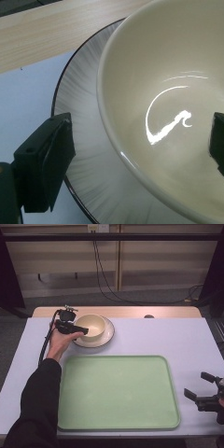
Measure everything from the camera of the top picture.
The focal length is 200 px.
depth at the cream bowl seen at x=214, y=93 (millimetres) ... 150
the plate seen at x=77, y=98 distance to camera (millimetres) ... 143
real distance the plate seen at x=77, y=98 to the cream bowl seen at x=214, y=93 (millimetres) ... 101
